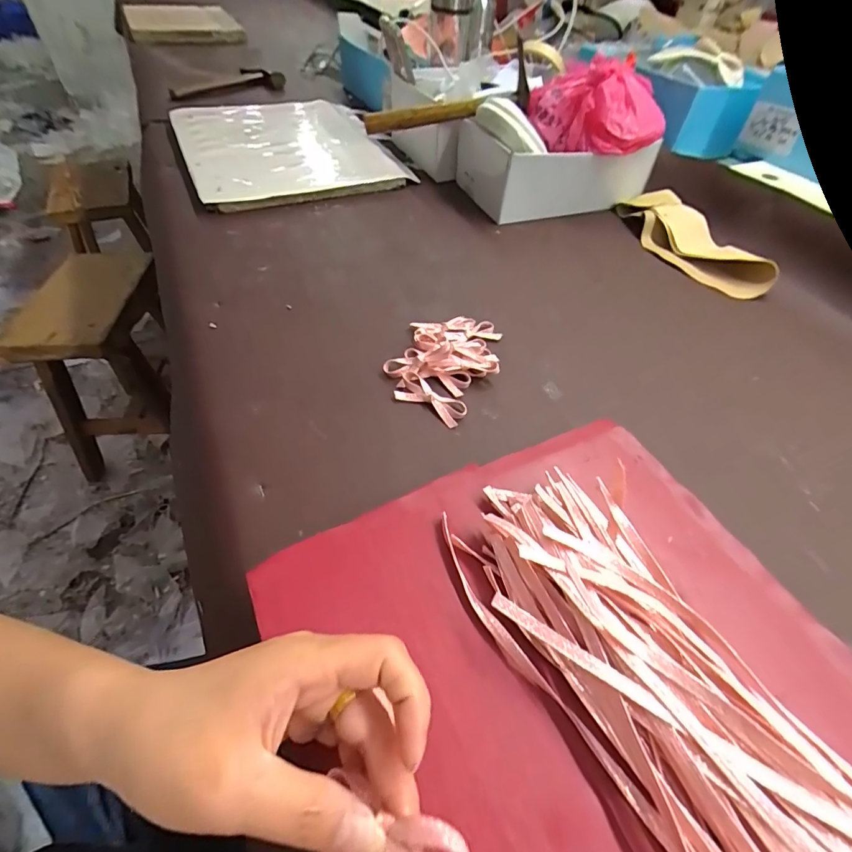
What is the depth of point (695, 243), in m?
0.559
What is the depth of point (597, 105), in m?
0.529
